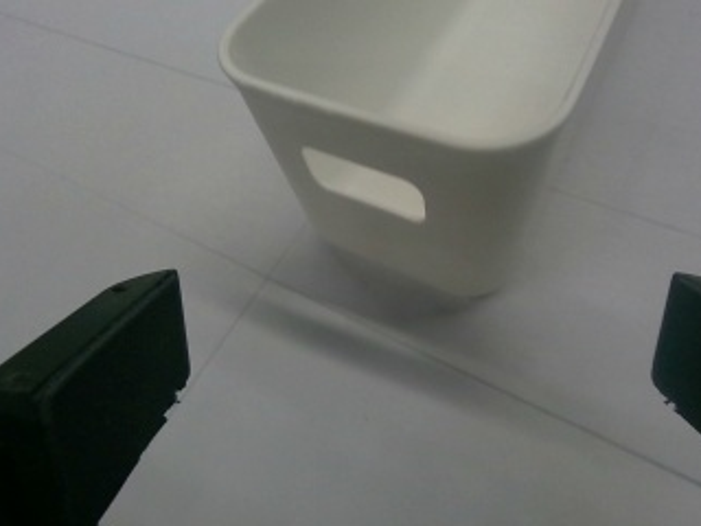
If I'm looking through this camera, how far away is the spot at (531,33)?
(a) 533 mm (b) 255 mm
(b)
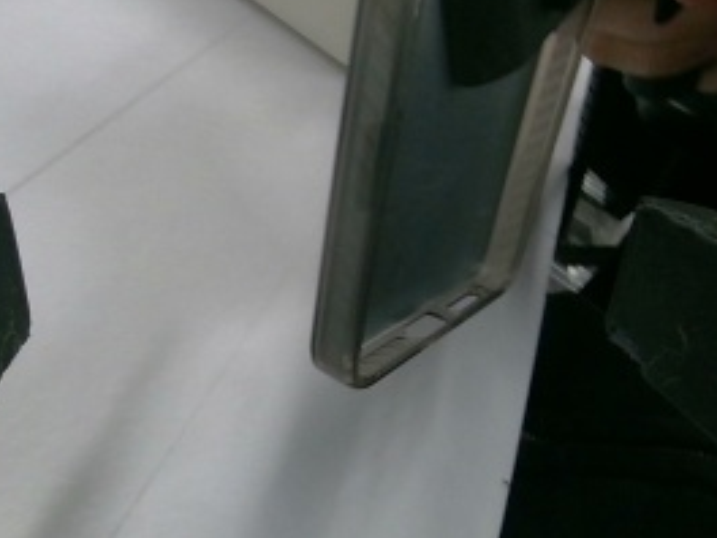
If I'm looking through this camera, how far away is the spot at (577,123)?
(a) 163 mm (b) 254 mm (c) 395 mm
(c)
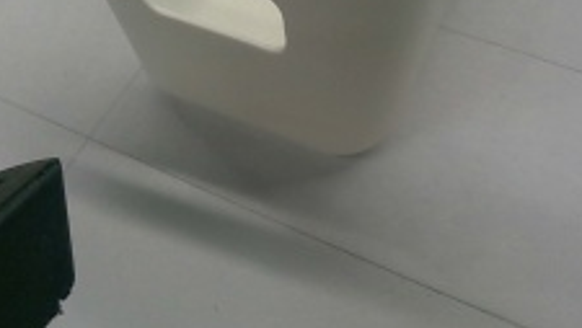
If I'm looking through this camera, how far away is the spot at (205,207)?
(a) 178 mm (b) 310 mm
(a)
